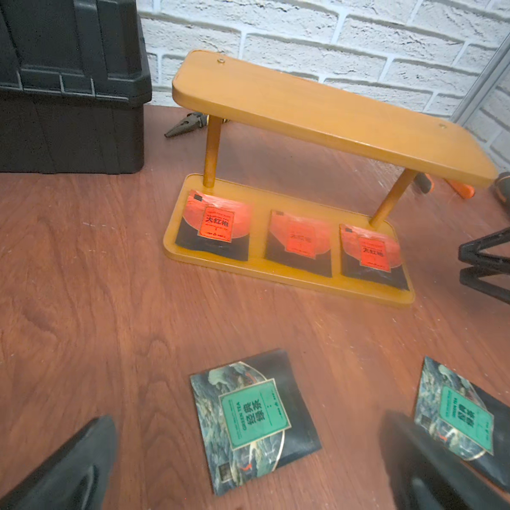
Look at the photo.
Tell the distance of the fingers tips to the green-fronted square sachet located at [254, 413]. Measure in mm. 152 millimeters
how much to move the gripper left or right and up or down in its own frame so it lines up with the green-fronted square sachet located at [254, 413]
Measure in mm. right 4 millimeters / down 120 millimeters
